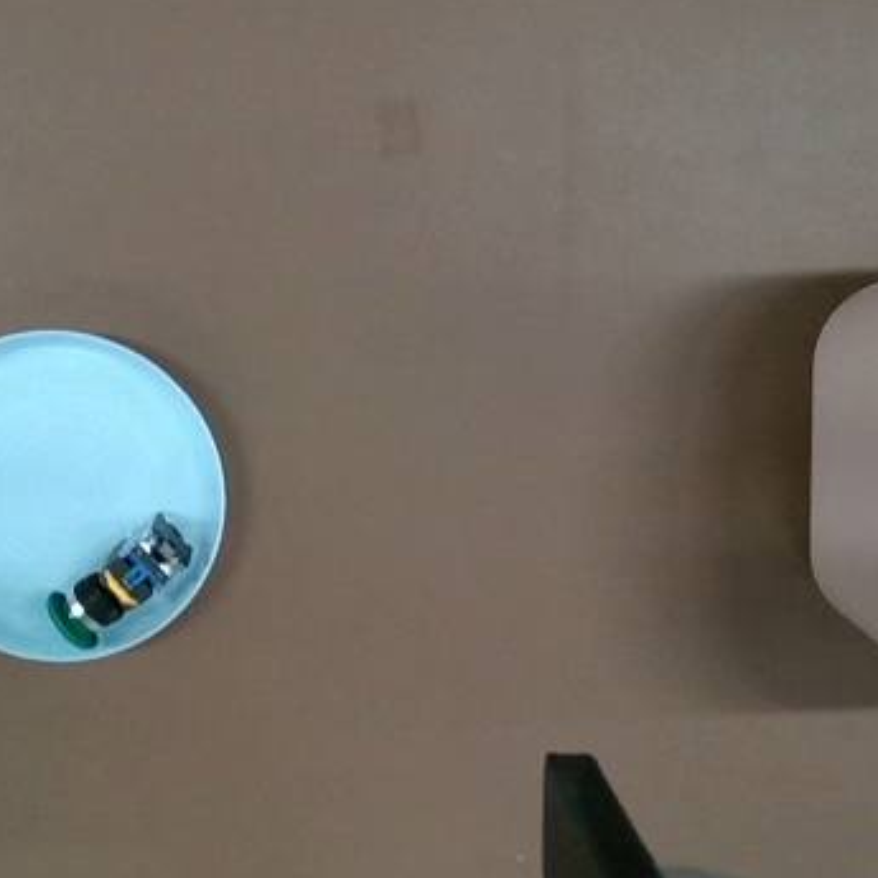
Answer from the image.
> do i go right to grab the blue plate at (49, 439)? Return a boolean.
False
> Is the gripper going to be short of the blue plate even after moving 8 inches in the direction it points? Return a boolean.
True
